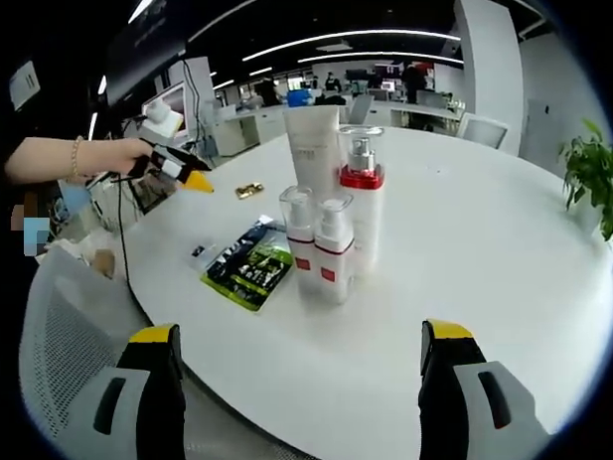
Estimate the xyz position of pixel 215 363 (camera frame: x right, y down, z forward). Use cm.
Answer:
(-9.4, 13.9, 17.3)

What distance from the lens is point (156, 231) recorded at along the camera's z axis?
1.341 feet

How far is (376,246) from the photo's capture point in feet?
0.708

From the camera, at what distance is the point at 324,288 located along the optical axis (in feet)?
0.680

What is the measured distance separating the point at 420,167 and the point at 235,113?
3.841 metres

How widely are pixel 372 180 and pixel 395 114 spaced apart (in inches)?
102.95

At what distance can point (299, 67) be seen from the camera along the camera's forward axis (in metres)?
4.215

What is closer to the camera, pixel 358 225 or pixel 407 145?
pixel 358 225

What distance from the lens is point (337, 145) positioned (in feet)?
0.570

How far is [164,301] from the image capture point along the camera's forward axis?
24.3 cm

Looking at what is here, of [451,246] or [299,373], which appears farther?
[451,246]

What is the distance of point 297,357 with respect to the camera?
176 mm

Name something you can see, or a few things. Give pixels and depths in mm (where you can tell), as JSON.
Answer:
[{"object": "taller pump bottle", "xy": [363, 208], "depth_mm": 182}, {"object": "pump bottles", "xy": [322, 247], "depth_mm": 173}, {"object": "tube", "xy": [313, 143], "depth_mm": 181}, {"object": "counter", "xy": [502, 261]}]

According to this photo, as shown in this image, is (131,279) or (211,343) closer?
(211,343)

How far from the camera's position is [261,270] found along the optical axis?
0.269 meters

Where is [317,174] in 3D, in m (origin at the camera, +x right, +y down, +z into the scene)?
(0.011, -0.053, 0.196)

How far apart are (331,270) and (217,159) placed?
13.332 feet

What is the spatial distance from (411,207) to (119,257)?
639mm
